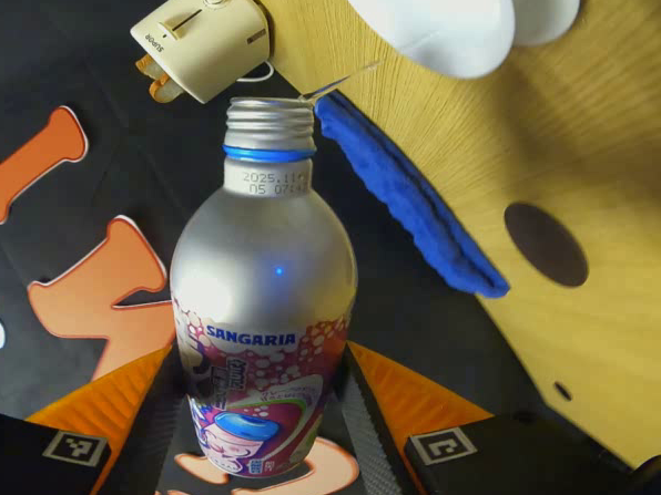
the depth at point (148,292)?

53.5 centimetres.

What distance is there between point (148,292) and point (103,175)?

25.9 centimetres.

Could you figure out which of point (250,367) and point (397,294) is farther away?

Point (397,294).

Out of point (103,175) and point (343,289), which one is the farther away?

Point (103,175).

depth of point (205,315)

9.5 centimetres.

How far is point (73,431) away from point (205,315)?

5.8 centimetres.

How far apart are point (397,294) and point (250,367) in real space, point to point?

48.1 centimetres.

